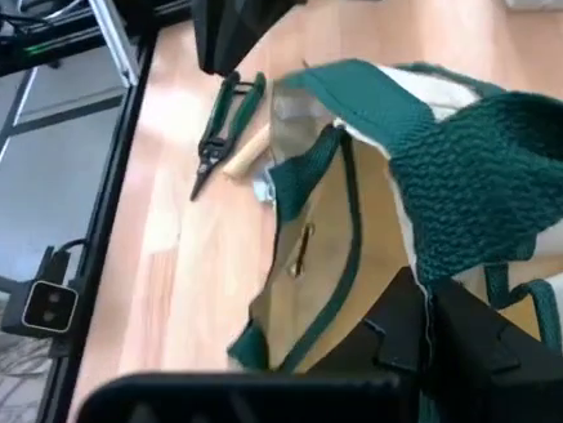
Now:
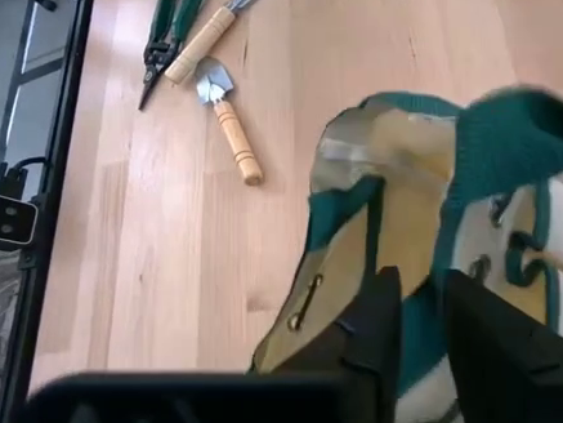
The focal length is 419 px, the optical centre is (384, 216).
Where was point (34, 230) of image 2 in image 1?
[72, 316]
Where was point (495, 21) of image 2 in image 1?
hidden
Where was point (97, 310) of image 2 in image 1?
hidden
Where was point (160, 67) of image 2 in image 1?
[215, 161]
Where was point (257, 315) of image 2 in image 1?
hidden
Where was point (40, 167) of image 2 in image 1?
[80, 249]
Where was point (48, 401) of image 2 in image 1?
on the gripper
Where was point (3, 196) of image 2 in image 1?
[48, 283]
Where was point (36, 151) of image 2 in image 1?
[80, 234]
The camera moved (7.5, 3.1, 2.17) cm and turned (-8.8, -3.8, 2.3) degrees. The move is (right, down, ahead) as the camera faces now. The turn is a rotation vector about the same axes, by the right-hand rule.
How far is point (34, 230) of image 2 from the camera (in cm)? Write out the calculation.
Same point in image 1: (72, 316)
Lens distortion: small
Without the rotation = (72, 316) rotated by (8.8, 3.8, -2.3) degrees = (123, 258)
Parallax in x = 123 - 34 = 89 px
Pixels from centre = 123 - 384 = -261 px
Depth = (focal length * move right - pixels from centre * move ahead) / parallax = (419 * 7.5 - (-261) * 2.17) / 89 = (3142.5 - (-566.37)) / 89 = 3708.87 / 89 = 41.7 cm
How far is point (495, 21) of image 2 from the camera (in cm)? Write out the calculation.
Same point in image 1: hidden, so can't triangulate
Depth by eye: about 33.0 cm
